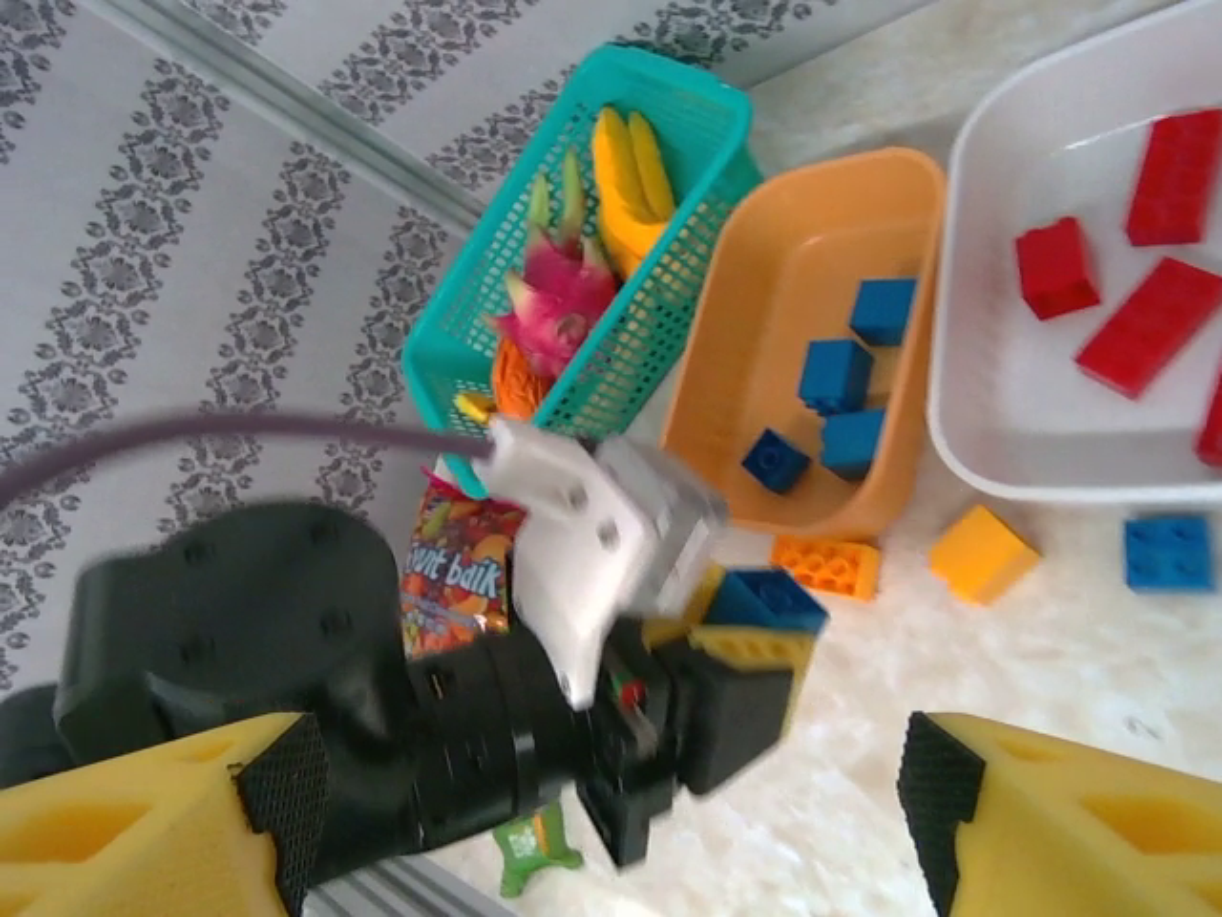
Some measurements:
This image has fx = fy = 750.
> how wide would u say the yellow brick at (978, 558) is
41 millimetres
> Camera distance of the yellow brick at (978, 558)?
376 millimetres
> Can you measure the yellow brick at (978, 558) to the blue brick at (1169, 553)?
79 millimetres
